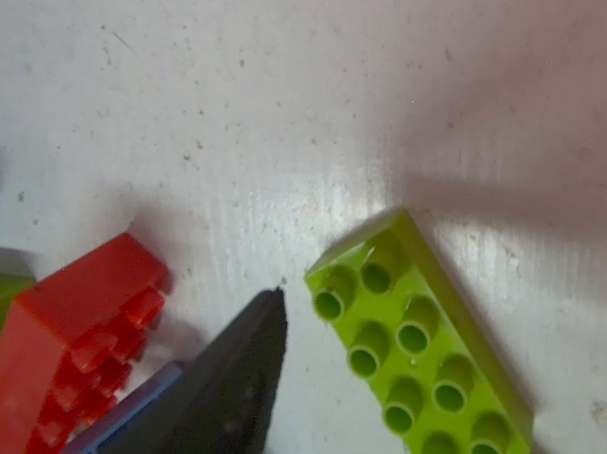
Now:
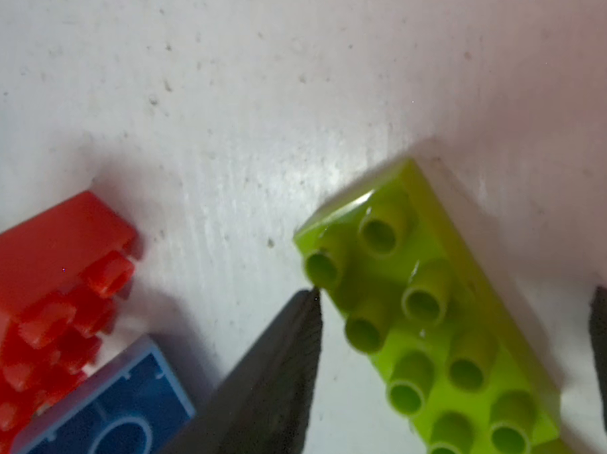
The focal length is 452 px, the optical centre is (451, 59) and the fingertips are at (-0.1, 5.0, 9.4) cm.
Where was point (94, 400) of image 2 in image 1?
[128, 421]
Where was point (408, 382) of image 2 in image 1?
[401, 404]
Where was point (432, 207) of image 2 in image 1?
[421, 252]
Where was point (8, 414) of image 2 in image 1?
[54, 432]
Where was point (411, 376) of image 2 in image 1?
[403, 399]
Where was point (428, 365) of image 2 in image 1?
[418, 390]
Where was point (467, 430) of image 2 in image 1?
[452, 447]
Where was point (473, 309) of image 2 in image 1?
[454, 340]
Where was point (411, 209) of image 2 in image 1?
[403, 254]
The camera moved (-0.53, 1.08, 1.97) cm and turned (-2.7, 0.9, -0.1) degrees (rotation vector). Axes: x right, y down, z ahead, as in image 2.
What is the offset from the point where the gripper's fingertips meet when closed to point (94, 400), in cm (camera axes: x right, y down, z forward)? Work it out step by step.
Match in image 1: (128, 421)
Lens distortion: small
With the camera's turn undone = (128, 421) rotated by (2.7, -0.9, 0.1) degrees = (128, 390)
Disparity in x = 128 - 94 = 34 px
Pixels from centre = 128 - 451 = -323 px
Depth = (focal length * move right - pixels from centre * move ahead) / disparity = (452 * (-0.53) - (-323) * 1.97) / 34 = (-239.56 - (-636.31)) / 34 = 396.75 / 34 = 11.7 cm
Right of the camera: about -9.3 cm
Down from the camera: about 8.4 cm
From the fingertips = (right, down, depth) - fingertips = (-9.3, 8.4, 11.7) - (-0.1, 5.0, 9.4) = (-9.2, 3.4, 2.3) cm
Is that point where the fingertips would close? no
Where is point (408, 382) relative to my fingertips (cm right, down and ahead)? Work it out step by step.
Match in image 1: (401, 404)
Lens distortion: small
With the camera's turn undone = (401, 404) rotated by (2.7, -0.9, 0.1) degrees = (395, 372)
Disparity in x = 395 - 408 = -13 px
Pixels from centre = 395 - 451 = -56 px
Depth = (focal length * move right - pixels from centre * move ahead) / disparity = (452 * (-0.53) - (-56) * 1.97) / (-13) = (-239.56 - (-110.32)) / (-13) = -129.24 / (-13) = 9.9 cm
Right of the camera: about -0.9 cm
Down from the camera: about 6.6 cm
From the fingertips = (right, down, depth) - fingertips = (-0.9, 6.6, 9.9) - (-0.1, 5.0, 9.4) = (-0.8, 1.6, 0.5) cm
Is that point where the fingertips would close? maybe
